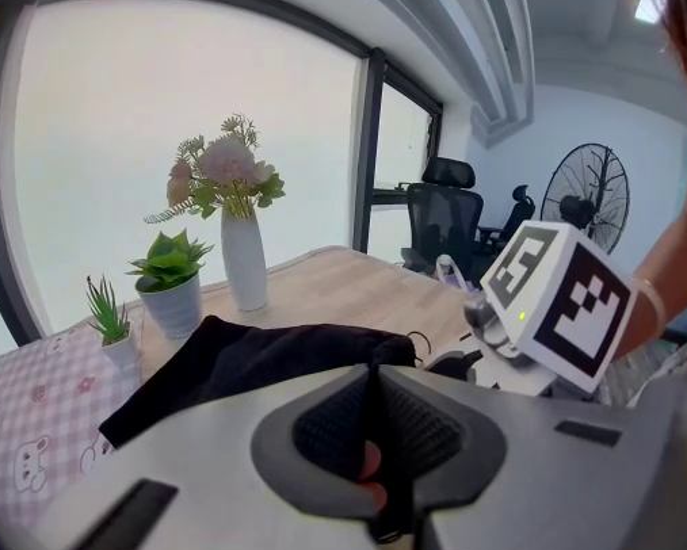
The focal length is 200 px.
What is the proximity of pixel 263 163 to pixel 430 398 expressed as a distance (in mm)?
352

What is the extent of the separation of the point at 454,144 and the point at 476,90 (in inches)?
26.02

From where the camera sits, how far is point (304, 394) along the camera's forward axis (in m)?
0.08

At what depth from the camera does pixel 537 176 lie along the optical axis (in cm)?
161.6

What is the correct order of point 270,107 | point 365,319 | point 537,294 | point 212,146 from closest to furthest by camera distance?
point 537,294
point 212,146
point 365,319
point 270,107

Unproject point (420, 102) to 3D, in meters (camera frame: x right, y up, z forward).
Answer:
(0.568, 1.368, 1.221)

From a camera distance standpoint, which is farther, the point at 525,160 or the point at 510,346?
the point at 525,160

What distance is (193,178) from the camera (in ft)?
0.80

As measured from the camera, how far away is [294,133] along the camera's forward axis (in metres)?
0.86

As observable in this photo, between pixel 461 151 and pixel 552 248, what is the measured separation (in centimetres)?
198.0

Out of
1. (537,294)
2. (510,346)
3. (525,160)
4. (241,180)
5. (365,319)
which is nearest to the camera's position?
(537,294)

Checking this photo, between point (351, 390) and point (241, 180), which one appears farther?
point (241, 180)

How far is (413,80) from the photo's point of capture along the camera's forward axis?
1075mm

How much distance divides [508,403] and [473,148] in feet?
7.66

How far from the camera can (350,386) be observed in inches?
3.65

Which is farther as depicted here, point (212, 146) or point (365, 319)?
point (365, 319)

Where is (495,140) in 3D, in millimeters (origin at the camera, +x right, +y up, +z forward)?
(1858, 1704, 1823)

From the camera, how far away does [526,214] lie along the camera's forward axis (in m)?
1.63

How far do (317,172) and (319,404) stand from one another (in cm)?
112.8

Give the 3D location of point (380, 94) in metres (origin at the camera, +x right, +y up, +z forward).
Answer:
(0.185, 1.082, 0.951)

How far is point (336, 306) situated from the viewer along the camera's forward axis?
415 mm

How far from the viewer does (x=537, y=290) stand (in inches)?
2.64

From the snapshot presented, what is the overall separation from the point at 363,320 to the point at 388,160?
131.1cm
